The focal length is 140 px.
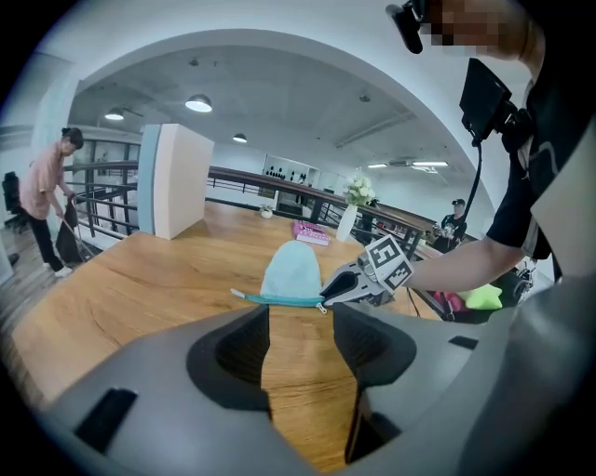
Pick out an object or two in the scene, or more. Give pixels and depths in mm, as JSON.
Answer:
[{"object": "pouch", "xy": [291, 272], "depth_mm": 322}]

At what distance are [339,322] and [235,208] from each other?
0.86 meters

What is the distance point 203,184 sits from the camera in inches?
18.41

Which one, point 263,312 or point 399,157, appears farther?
point 399,157

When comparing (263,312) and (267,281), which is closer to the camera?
(263,312)

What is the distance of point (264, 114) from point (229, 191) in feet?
10.49

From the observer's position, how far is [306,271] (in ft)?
1.10

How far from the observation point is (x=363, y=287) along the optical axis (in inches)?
10.24

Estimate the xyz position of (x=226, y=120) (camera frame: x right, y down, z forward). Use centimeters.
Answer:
(-241.1, -389.8, 360.9)

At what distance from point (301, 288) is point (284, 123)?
17.900 ft

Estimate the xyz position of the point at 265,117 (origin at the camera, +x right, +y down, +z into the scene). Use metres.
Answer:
(-1.087, -3.929, 3.763)

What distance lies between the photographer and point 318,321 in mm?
252

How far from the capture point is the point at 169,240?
0.33 m

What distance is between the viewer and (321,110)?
301.3cm

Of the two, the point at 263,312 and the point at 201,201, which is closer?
the point at 263,312

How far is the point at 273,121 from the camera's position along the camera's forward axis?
12.845 feet

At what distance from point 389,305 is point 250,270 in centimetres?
39.8

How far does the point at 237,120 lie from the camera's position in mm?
3680
